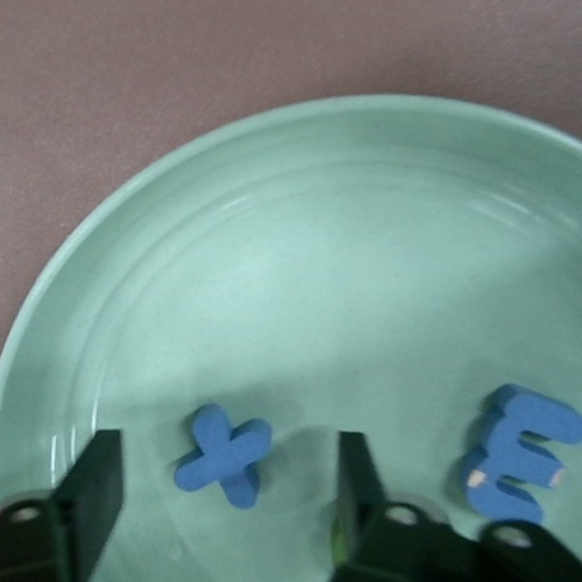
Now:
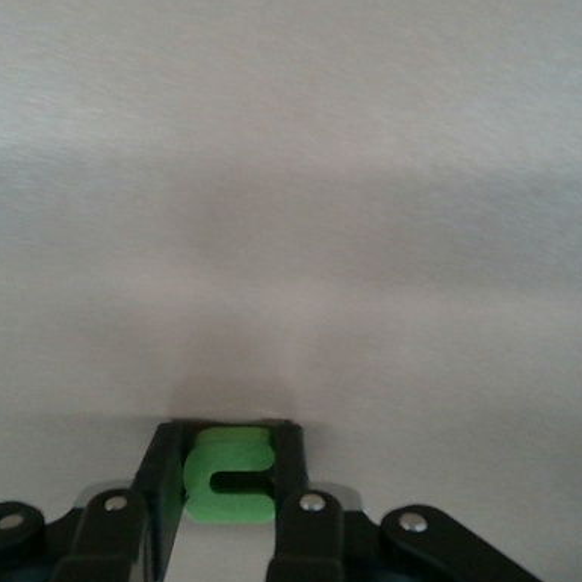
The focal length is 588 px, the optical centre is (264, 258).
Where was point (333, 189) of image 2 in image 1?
out of view
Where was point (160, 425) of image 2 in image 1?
on the gripper
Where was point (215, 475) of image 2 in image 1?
moved
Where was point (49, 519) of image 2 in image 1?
on the gripper
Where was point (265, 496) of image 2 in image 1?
moved
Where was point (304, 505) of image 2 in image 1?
on the gripper
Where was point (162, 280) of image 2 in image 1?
out of view
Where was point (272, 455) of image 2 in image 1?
on the gripper
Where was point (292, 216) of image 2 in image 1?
out of view
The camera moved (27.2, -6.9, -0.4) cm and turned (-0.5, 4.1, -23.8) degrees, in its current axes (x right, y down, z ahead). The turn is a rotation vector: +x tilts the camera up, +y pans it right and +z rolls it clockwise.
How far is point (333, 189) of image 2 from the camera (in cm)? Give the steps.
Match in image 1: out of view, so can't triangulate
Depth by eye ≈ 14.9 cm
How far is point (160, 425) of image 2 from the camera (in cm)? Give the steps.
Match in image 1: it moves with the camera, so can't triangulate
Depth by eye ≈ 15.8 cm
